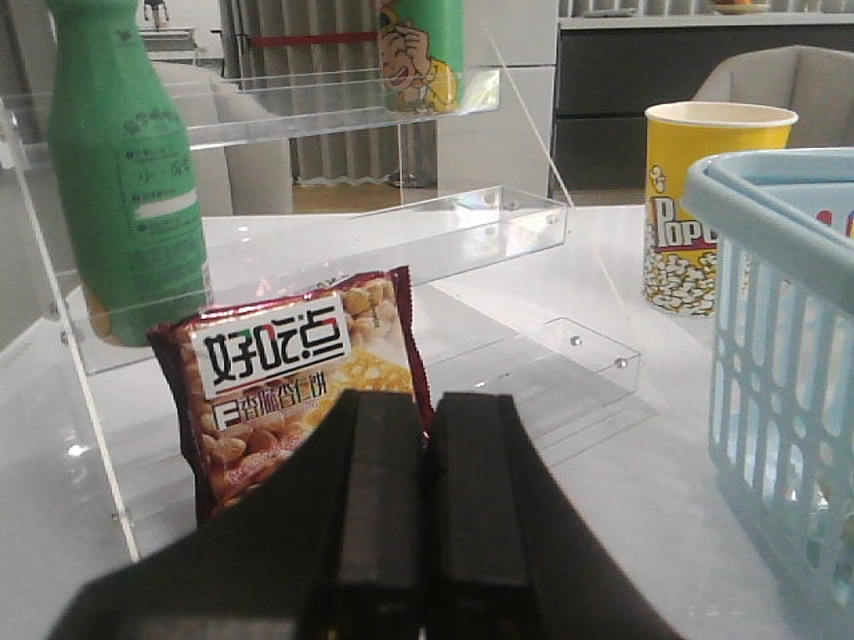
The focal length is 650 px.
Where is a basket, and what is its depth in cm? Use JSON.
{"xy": [778, 207], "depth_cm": 27.6}
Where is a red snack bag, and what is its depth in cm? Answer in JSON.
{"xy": [256, 372], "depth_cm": 32.9}
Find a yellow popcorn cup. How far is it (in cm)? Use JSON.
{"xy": [686, 132], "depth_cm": 53.7}
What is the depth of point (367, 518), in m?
0.08
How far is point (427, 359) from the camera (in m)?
0.54
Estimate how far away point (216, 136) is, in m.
0.41
